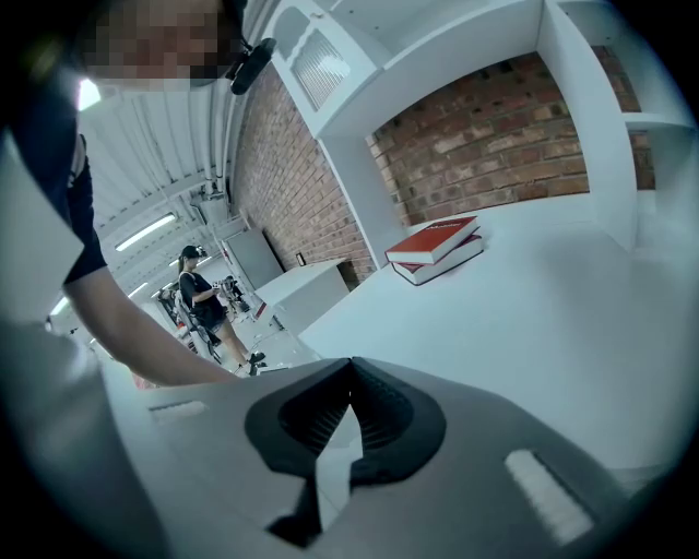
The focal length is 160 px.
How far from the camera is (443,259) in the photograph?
35.9cm

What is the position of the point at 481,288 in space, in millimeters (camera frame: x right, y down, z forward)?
(253, 21, 267)

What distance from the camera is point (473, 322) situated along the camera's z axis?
0.22 m

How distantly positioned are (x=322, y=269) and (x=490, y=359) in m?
1.08

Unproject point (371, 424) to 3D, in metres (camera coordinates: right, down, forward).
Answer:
(0.013, 0.087, 0.078)

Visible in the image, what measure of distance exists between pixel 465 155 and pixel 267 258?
94.88 inches

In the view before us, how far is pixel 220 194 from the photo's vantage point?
233.1 centimetres

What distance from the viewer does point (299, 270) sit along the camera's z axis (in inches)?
64.46

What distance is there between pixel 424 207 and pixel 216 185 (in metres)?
3.04

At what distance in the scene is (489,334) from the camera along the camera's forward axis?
0.18 m

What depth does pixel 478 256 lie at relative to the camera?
360 mm

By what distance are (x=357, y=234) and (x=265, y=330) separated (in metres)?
2.34

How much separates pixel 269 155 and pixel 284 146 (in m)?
0.31

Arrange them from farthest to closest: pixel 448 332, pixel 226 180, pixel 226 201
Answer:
pixel 226 201 > pixel 226 180 > pixel 448 332

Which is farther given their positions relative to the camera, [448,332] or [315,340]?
[315,340]

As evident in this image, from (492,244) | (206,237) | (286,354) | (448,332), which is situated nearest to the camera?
(448,332)

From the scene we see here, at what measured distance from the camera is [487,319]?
0.677 ft

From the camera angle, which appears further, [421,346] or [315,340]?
[315,340]

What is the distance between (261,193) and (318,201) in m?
1.11

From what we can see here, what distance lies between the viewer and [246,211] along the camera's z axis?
242.8cm

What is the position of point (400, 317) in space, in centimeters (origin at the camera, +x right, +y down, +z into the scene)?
(10.2, 8.0, 32.0)

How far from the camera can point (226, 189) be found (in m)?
2.41
